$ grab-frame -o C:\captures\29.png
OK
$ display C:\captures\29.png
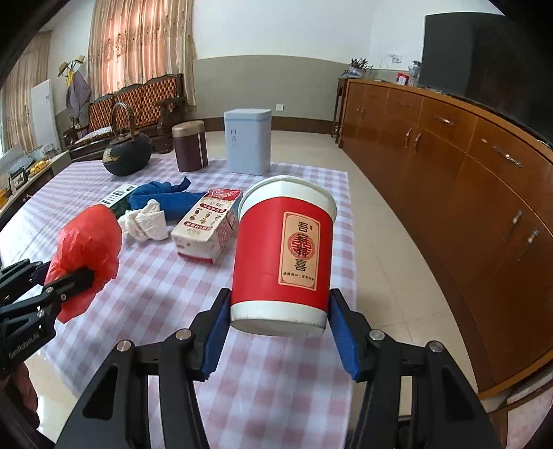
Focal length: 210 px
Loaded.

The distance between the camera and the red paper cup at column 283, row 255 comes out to 9.6 cm.
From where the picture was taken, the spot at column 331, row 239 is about 11.6 cm away.
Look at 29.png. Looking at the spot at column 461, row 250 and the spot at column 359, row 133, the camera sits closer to the spot at column 461, row 250.
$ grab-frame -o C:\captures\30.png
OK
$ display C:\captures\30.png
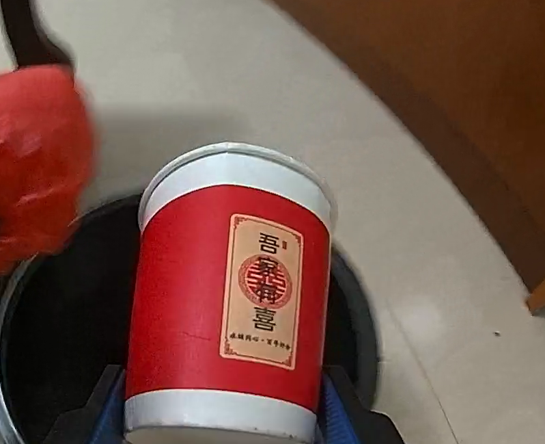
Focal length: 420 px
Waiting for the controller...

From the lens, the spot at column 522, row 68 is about 51.4 cm away.
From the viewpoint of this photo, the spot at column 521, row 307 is 57.7 cm away.
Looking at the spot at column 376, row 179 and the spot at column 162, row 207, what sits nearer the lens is the spot at column 162, row 207.
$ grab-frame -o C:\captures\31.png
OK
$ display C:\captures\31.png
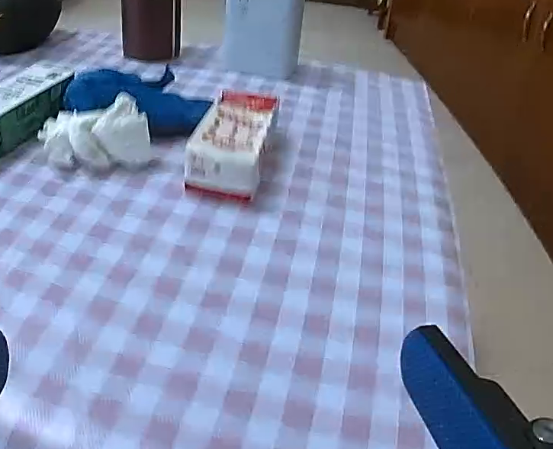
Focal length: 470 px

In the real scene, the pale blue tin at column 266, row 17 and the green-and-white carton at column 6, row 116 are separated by 28.1 cm, point to point.
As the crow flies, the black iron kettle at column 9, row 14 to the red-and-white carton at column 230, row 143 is 35.9 cm.
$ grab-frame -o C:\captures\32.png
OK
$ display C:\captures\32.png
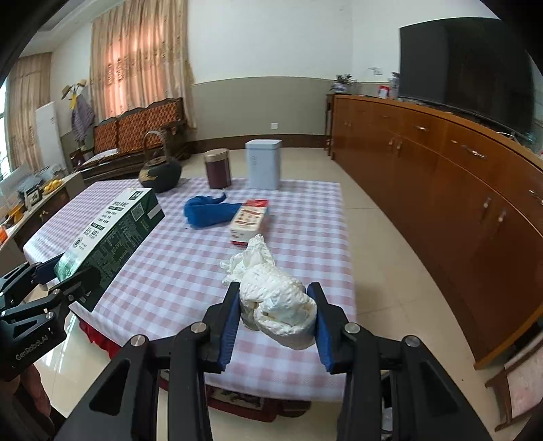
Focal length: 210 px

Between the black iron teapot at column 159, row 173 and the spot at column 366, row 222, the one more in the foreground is the black iron teapot at column 159, row 173.
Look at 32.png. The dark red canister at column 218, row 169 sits 51.8 cm from the camera.
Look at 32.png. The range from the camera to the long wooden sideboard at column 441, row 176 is 69.6 cm.
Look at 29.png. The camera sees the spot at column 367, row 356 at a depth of 6.7 cm.
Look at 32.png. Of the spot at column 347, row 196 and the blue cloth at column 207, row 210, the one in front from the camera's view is the blue cloth at column 207, row 210.
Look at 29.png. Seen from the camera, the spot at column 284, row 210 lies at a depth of 10.7 cm.
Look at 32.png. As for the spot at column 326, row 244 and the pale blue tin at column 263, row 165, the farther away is the pale blue tin at column 263, row 165.
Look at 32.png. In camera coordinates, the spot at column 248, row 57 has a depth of 183.2 cm.
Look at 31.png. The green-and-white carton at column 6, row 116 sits 31.8 cm from the camera.
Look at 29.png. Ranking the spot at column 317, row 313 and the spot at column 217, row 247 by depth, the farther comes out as the spot at column 217, row 247.
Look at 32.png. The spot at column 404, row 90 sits 105.0 cm from the camera.
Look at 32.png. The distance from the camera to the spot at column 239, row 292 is 10.5 cm.
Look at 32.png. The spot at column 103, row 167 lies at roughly 175.6 cm from the camera.
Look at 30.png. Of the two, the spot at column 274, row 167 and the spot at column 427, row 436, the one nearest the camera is the spot at column 274, row 167.
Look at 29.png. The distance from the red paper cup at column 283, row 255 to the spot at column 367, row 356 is 5.7 cm.
